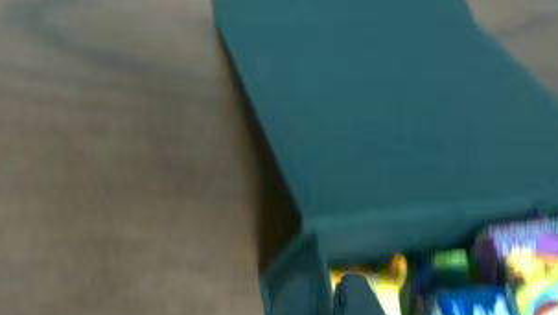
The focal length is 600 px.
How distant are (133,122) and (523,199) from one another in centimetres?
20.8

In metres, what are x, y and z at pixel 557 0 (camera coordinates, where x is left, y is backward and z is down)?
(-0.237, -0.482, -0.133)

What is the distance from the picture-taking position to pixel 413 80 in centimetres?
35.7

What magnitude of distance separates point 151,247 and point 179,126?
7.0cm

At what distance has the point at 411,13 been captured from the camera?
16.59 inches

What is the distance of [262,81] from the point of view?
0.333 m

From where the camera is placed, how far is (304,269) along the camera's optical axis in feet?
0.864

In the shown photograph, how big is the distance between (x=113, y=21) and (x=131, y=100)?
0.178ft

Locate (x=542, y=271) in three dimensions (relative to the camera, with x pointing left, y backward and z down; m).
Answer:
(-0.127, -0.286, 0.055)

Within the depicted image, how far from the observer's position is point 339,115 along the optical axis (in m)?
0.318

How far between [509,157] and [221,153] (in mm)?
156

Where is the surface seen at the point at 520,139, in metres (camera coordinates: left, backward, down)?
(-0.133, -0.322, -0.010)

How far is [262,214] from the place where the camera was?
0.332m

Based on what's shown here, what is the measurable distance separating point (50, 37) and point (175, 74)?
0.235 feet

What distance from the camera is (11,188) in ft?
0.992

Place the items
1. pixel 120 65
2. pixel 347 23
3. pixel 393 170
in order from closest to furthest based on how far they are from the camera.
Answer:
1. pixel 393 170
2. pixel 120 65
3. pixel 347 23

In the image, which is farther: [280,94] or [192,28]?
[192,28]

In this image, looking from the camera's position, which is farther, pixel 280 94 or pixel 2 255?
pixel 280 94

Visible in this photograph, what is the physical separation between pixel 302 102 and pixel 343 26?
0.097 metres

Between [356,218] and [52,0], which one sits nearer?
[356,218]

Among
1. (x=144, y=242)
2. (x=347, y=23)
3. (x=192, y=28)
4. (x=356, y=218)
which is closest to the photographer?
(x=356, y=218)

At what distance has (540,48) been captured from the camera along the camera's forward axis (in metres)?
0.450

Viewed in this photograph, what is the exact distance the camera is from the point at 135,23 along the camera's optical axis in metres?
0.359
